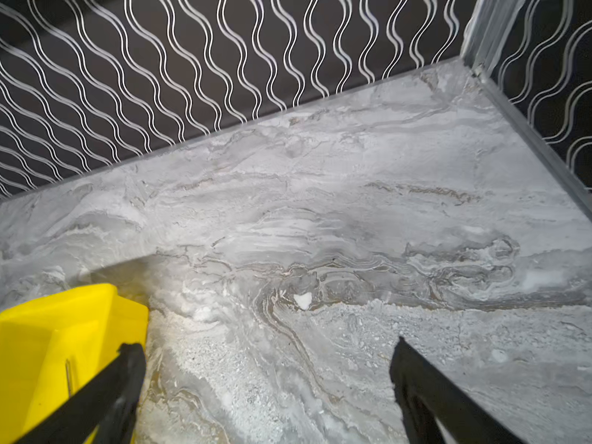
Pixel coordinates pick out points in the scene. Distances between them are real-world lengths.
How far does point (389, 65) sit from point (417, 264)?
328mm

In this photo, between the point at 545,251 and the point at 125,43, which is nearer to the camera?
the point at 545,251

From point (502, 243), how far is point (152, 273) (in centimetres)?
43.4

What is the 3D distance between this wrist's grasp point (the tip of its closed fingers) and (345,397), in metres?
0.193

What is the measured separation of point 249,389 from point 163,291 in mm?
171

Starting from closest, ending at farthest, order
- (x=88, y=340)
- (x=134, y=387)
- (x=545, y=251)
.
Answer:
1. (x=134, y=387)
2. (x=545, y=251)
3. (x=88, y=340)

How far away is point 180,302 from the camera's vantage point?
0.321 meters

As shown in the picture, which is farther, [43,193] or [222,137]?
[43,193]

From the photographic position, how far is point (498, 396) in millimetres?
228

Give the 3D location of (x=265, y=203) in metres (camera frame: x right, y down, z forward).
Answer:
(-0.047, -0.026, 0.366)

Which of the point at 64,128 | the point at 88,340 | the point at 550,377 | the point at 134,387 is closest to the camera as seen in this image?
the point at 134,387

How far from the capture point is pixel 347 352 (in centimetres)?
26.1

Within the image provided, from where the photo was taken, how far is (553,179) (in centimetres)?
30.0

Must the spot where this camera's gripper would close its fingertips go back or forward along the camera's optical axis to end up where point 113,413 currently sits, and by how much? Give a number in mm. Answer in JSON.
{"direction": "back", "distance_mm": 21}

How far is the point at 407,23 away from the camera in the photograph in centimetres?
38.8

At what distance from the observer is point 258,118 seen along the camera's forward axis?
47.8cm

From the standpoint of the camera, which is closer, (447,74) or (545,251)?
(545,251)

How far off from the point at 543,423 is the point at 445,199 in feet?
0.649

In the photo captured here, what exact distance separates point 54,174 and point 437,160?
77.7 centimetres

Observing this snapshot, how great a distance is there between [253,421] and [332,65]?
0.479 meters

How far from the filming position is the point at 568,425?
21.4 centimetres

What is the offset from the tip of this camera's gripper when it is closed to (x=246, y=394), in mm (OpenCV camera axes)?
(-42, 120, 164)

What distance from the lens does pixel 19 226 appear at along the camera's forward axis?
18.45 inches

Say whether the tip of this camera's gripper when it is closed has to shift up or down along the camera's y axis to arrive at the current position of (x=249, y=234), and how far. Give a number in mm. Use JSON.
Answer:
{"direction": "up", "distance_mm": 32}

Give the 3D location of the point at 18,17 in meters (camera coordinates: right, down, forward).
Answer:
(-0.401, -0.277, 0.315)

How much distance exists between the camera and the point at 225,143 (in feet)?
1.464

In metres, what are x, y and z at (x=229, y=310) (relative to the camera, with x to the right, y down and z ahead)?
(-0.083, 0.102, 0.303)
